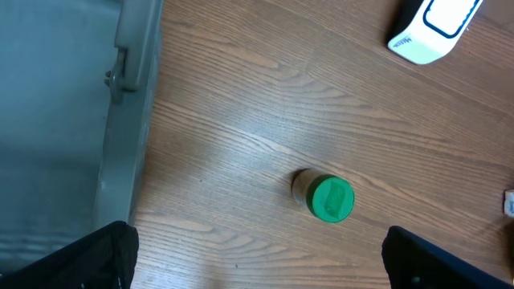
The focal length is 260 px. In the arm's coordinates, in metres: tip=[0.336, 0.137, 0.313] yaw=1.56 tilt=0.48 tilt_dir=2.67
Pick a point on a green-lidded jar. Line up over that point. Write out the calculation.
Green-lidded jar: at (324, 193)
Where the gripper would land: (210, 161)
Offset right in the picture ≈ 0.150 m
Offset up in the picture ≈ -0.038 m
Picture right, in the arm's axes = (cos(yaw), sin(yaw)) = (cos(1.56), sin(1.56)) = (0.011, 1.000)
Picture up, in the arm's axes = (-sin(yaw), cos(yaw)) = (-1.000, 0.011)
Move = offset right · picture right + offset up · picture up = 0.150 · (0.011, 1.000) + (-0.038) · (-1.000, 0.011) = (0.040, 0.150) m
Goal = tip + move = (0.336, 0.137) + (0.040, 0.150) = (0.376, 0.287) m
Distance to move = √(0.040² + 0.150²) = 0.155 m
Lined up already (within 0.02 m)? 0.155 ≥ 0.02, so no
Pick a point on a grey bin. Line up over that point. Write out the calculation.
Grey bin: at (75, 120)
Where the gripper would land: (210, 161)
Offset right in the picture ≈ -0.186 m
Offset up in the picture ≈ 0.058 m
Picture right, in the arm's axes = (cos(yaw), sin(yaw)) = (cos(1.56), sin(1.56)) = (0.011, 1.000)
Picture up, in the arm's axes = (-sin(yaw), cos(yaw)) = (-1.000, 0.011)
Move = offset right · picture right + offset up · picture up = -0.186 · (0.011, 1.000) + 0.058 · (-1.000, 0.011) = (-0.060, -0.185) m
Goal = tip + move = (0.336, 0.137) + (-0.060, -0.185) = (0.276, -0.048) m
Distance to move = √((-0.060)² + (-0.185)²) = 0.194 m
Lined up already (within 0.02 m)? 0.194 ≥ 0.02, so no
